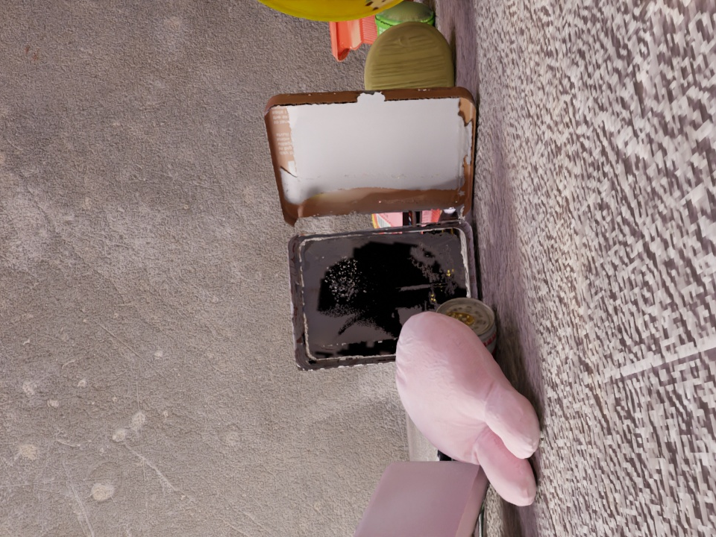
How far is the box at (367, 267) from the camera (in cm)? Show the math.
Edges: (370, 90), (370, 365)
Physical span: about 25.5 cm
Span in the image = 365 - 90 = 275 px
Focal length: about 680 px
Depth = focal length * physical span / span in the image = 680 * 25.5 / 275 = 63.1 cm
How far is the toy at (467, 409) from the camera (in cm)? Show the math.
Edges: (401, 329), (534, 499)
Physical span: about 15.9 cm
Span in the image = sqrt((534 - 401)^2 + (499 - 329)^2) = 216 px
Depth = focal length * physical span / span in the image = 680 * 15.9 / 216 = 50.1 cm
